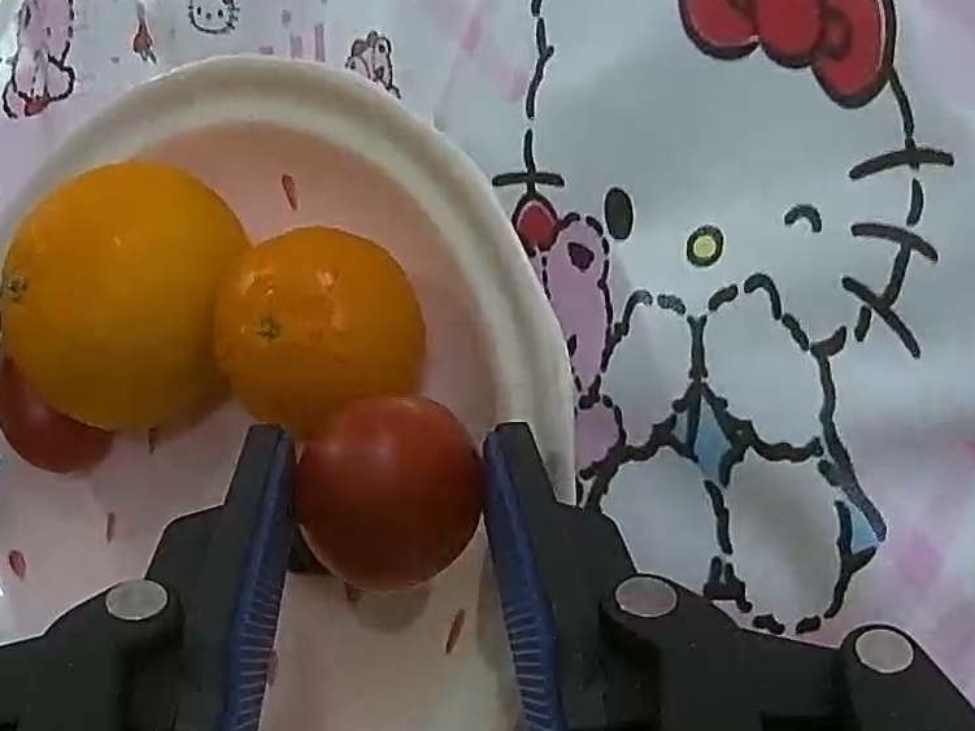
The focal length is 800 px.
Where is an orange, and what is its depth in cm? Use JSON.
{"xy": [109, 277], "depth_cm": 15.8}
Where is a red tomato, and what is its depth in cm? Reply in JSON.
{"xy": [391, 482], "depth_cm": 10.9}
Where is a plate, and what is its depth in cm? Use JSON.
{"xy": [391, 704], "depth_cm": 14.3}
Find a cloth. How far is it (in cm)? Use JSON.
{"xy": [961, 130], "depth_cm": 10.5}
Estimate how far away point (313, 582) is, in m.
0.17
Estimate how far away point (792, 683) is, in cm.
6.5
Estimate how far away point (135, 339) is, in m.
0.16
